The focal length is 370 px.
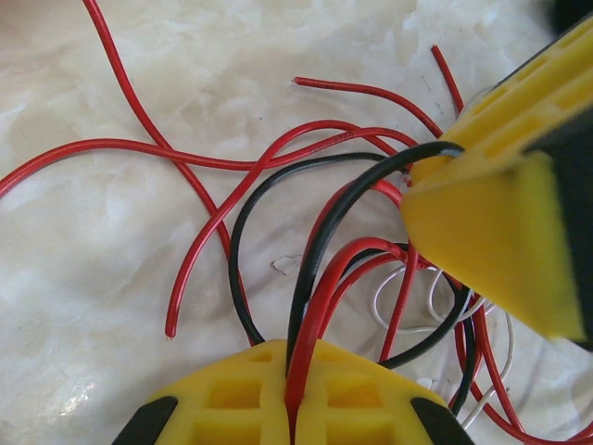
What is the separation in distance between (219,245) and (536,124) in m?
0.10

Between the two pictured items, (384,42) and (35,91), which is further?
(384,42)

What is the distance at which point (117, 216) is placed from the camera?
0.12 metres

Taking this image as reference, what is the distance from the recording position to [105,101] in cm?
12.6

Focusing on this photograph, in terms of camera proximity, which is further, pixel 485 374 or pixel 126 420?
pixel 485 374

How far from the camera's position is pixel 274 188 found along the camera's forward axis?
140 mm

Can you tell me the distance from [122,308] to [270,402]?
0.07 metres

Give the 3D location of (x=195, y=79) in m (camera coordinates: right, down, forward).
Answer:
(-0.037, -0.057, 0.140)

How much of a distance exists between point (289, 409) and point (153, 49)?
0.440 ft

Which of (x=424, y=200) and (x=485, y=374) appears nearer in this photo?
(x=424, y=200)

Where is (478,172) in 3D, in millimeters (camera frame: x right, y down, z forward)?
(31, -9, 60)

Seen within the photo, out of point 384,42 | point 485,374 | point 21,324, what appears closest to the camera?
point 21,324

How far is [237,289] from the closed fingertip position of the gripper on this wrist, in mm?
36

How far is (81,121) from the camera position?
0.397 feet

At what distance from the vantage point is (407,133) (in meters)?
0.17

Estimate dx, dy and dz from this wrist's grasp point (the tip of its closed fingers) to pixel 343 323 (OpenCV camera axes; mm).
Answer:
(19, 2, 42)

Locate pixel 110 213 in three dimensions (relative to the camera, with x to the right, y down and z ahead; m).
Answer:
(-0.058, -0.004, 0.117)

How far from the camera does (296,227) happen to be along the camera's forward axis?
140 millimetres

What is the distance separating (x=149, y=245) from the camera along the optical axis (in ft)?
0.39

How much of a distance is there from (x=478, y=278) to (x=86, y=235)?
109 millimetres

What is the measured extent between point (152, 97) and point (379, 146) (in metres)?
0.10

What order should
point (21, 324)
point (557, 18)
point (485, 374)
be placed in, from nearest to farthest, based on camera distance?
point (21, 324) < point (485, 374) < point (557, 18)

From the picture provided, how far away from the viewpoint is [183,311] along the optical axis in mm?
118

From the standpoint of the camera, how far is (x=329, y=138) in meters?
0.15

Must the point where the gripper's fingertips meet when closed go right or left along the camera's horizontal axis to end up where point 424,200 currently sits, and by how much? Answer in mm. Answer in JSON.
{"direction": "right", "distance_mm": 27}

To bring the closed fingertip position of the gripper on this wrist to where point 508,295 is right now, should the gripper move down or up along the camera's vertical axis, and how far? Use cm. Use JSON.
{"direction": "up", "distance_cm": 2.2}

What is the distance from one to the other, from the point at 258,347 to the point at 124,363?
0.162 ft
